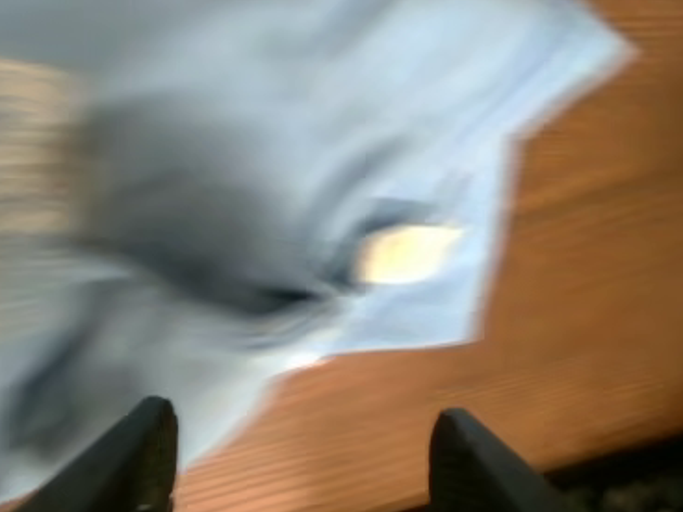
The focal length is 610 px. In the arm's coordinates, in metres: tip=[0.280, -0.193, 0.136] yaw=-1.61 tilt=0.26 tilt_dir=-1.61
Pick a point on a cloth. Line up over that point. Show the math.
Cloth: at (143, 114)
Going straight down, the gripper lands at: (205, 139)
Gap right in the picture ≈ -0.021 m
Gap up in the picture ≈ 0.010 m
Picture right, in the arm's axes = (cos(yaw), sin(yaw)) = (cos(-1.61), sin(-1.61)) = (-0.039, -0.999)
Picture up, in the arm's axes = (-sin(yaw), cos(yaw)) = (0.999, -0.039)
Move = gap right × picture right + gap up × picture up = -0.021 × (-0.039, -0.999) + 0.010 × (0.999, -0.039) = (0.011, 0.021) m
New position = tip + move = (0.280, -0.193) + (0.011, 0.021) = (0.291, -0.172) m
Length of the move = √(0.011² + 0.021²) = 0.024 m
Already lined up (within 0.02 m)? 0.024 ≥ 0.02, so no
